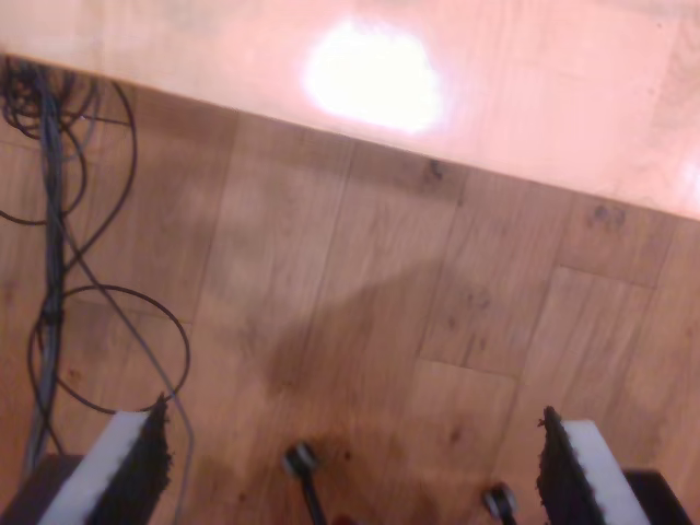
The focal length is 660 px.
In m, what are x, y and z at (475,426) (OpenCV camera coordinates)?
(0.171, 0.242, 0.976)

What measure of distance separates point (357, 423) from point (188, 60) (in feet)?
2.327

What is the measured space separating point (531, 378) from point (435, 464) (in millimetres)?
189

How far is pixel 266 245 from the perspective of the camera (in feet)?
2.973

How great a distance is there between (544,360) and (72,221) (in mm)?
675

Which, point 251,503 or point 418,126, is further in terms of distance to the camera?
point 251,503

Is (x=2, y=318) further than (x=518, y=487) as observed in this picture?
No

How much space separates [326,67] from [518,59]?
106mm

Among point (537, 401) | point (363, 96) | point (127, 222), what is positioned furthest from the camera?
point (537, 401)

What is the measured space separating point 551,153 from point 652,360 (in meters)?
0.692

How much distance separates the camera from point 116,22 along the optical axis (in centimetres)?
33.9

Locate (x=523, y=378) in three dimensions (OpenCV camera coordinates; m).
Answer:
(0.238, 0.171, 0.961)

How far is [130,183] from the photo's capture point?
869mm

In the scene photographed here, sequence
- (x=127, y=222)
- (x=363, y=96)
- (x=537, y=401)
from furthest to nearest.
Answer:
(x=537, y=401), (x=127, y=222), (x=363, y=96)

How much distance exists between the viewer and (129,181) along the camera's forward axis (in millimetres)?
870

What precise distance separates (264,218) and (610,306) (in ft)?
1.634

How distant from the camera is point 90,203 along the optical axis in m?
0.885

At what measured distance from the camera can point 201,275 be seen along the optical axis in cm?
91.0

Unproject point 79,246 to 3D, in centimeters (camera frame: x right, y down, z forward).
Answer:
(-36.9, -1.8, 88.9)

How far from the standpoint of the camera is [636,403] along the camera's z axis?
0.979 meters

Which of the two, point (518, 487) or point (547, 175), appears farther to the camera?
point (518, 487)

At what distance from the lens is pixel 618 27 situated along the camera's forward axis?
366 millimetres

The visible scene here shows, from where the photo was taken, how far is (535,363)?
955 mm
